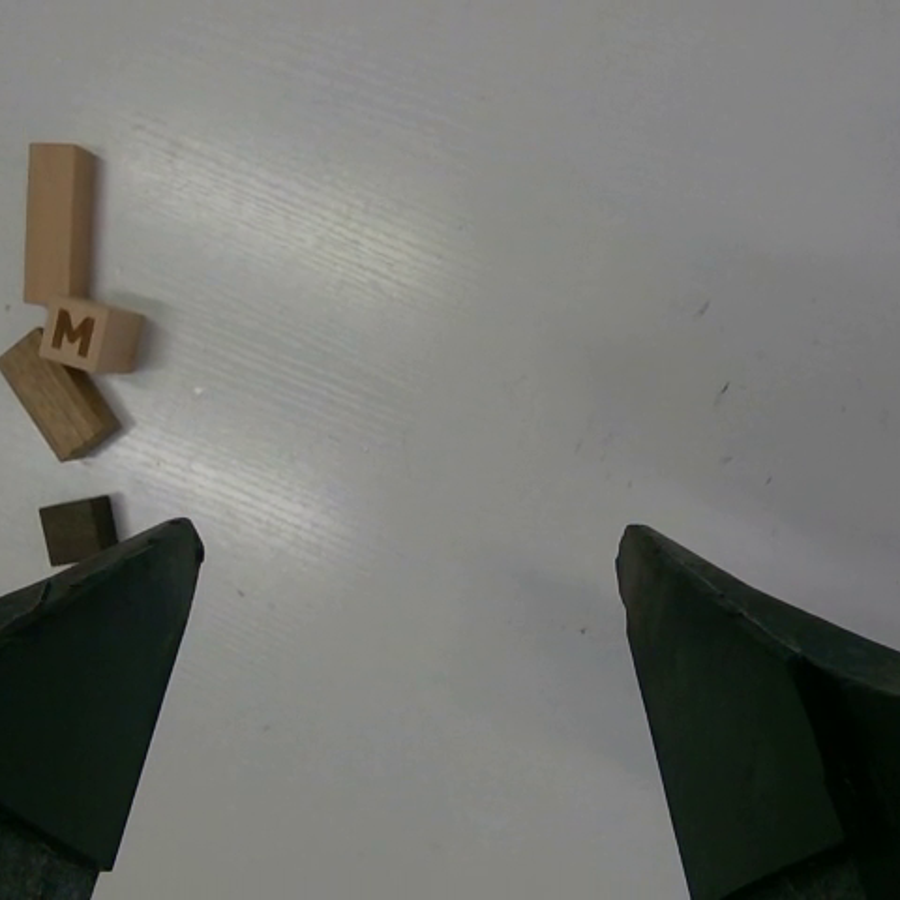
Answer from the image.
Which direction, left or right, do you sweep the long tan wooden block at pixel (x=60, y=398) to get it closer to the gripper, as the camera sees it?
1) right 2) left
1
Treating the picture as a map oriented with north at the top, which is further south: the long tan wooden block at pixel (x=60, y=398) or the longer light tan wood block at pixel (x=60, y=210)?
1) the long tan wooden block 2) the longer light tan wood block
1
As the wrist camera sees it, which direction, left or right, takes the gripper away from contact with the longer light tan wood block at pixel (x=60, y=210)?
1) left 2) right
2
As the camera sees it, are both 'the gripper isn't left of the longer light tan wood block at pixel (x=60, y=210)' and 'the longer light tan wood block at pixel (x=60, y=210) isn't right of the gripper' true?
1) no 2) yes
2
